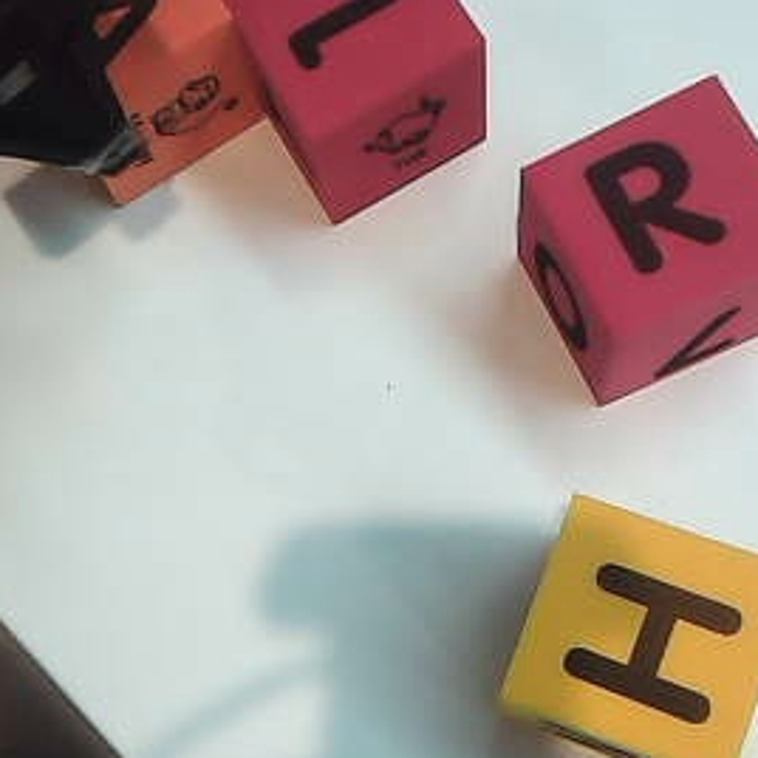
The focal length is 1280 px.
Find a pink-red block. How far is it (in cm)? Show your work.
Location: (371, 57)
Endpoints: (273, 111), (459, 3)
Size in the image = sqrt((459 - 273)^2 + (111 - 3)^2) = 215 px
Physical size: about 5.3 cm
Distance from the camera = focal length * physical size / size in the image = 1280 * 5.3 / 215 = 31.6 cm
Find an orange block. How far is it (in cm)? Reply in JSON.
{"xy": [182, 77], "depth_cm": 34.4}
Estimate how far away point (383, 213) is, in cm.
36.7
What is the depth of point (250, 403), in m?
0.360
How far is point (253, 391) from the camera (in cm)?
36.1
